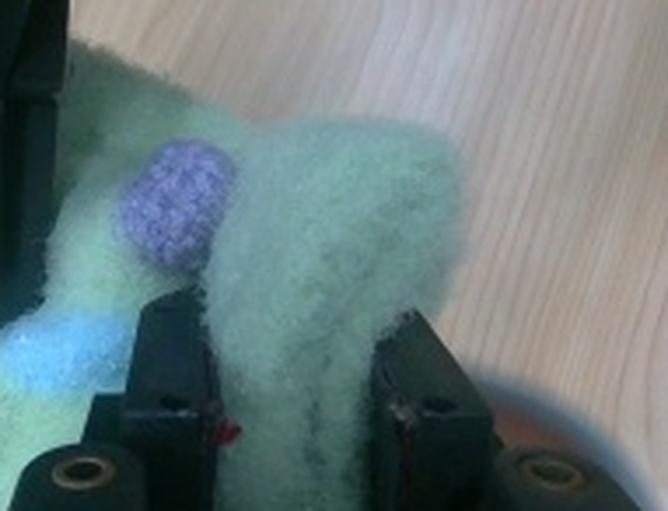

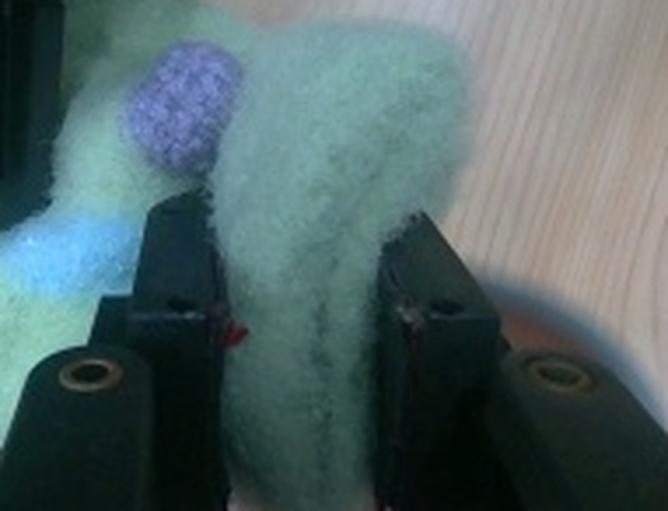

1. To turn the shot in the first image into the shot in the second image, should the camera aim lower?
Yes.
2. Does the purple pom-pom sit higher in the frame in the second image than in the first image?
Yes.
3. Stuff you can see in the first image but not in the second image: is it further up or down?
Up.
